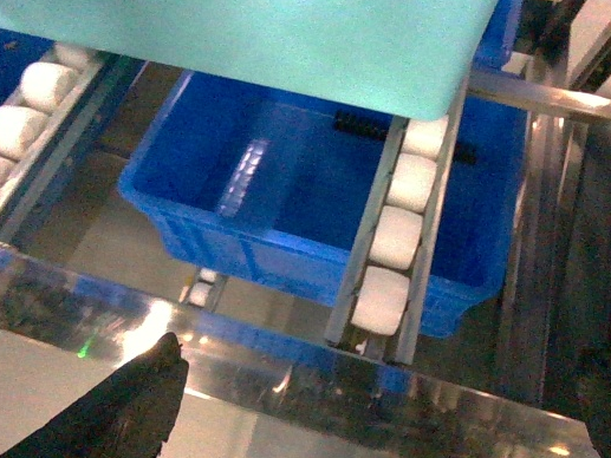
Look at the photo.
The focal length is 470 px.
Q: Operator check: the rollers @ (396, 235) left or right of TCP?
(a) left
(b) right
A: b
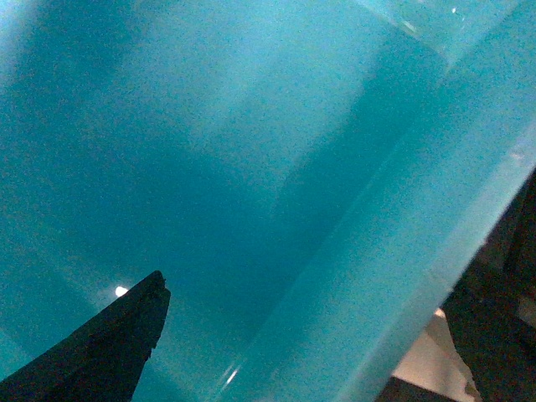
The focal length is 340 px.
Q: Operator check: the bin @ (208, 168) left or right of TCP?
(a) right
(b) left
A: b
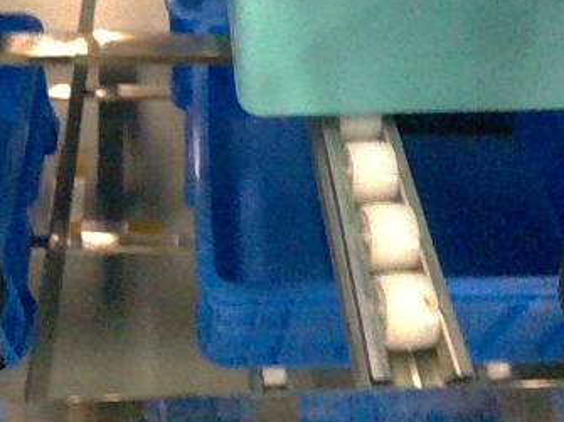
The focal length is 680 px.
Q: Operator check: the white roller rail left or right of TCP?
(a) right
(b) left
A: a
